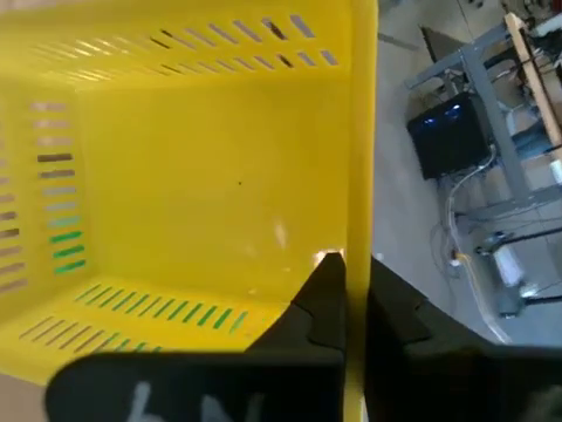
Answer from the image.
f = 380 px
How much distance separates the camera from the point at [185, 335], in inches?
6.6 in
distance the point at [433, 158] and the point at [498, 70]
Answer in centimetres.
75.9 cm
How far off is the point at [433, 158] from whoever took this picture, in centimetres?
222.5 cm
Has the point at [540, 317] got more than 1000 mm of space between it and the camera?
yes
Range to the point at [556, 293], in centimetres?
267.0 cm
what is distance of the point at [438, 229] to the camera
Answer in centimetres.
219.5 cm
